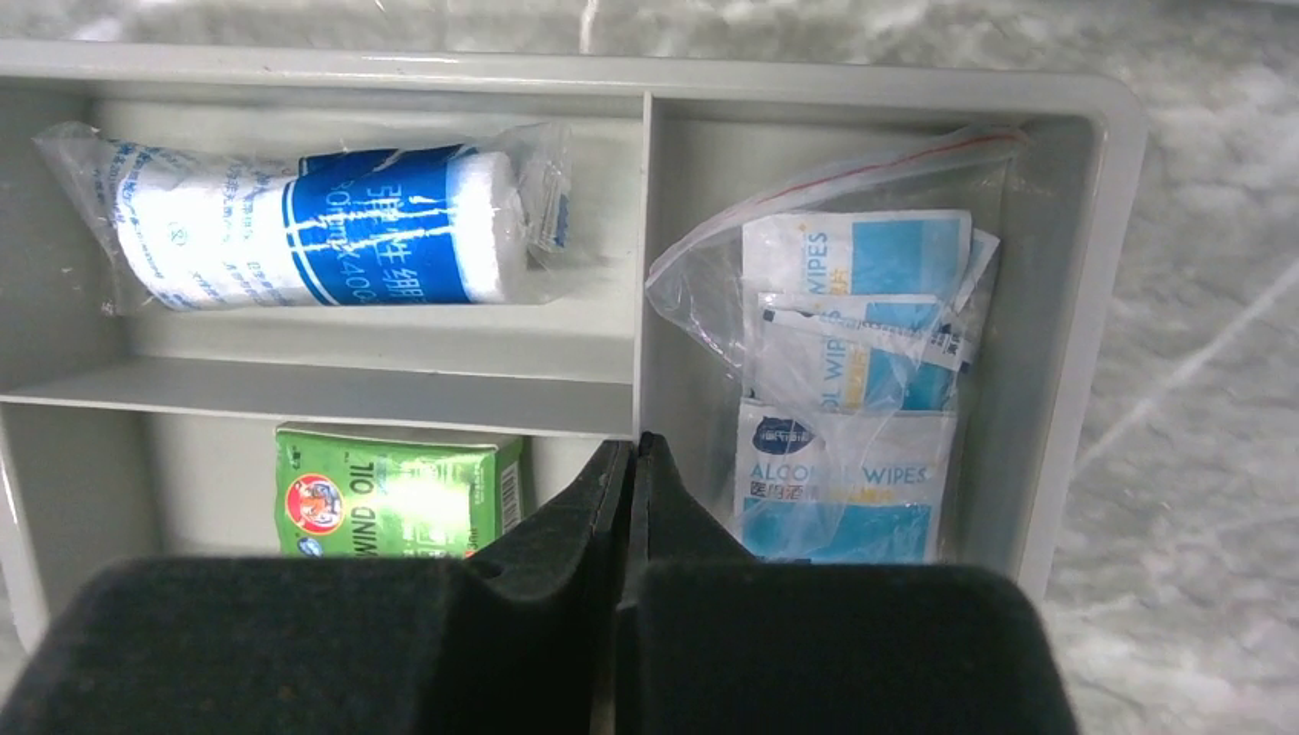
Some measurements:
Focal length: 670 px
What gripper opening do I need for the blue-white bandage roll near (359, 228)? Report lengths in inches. 1.2in
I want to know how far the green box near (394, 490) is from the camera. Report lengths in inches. 6.2in
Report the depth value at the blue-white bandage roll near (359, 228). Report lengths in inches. 5.1in
